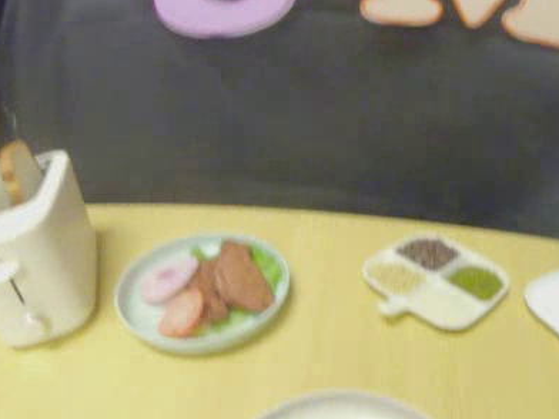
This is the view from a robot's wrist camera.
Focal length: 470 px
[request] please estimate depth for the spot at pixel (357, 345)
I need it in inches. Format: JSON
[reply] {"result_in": 18.0}
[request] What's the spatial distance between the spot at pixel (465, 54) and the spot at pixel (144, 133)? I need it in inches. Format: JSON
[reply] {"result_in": 22.3}
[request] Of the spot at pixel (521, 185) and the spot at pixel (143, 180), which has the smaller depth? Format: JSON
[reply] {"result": "spot at pixel (521, 185)"}
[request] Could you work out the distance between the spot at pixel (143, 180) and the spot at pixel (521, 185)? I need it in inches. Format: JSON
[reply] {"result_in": 27.4}
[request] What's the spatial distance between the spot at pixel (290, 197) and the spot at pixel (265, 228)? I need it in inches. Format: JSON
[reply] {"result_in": 7.3}
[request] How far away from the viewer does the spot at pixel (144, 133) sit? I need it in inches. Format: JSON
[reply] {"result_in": 33.8}
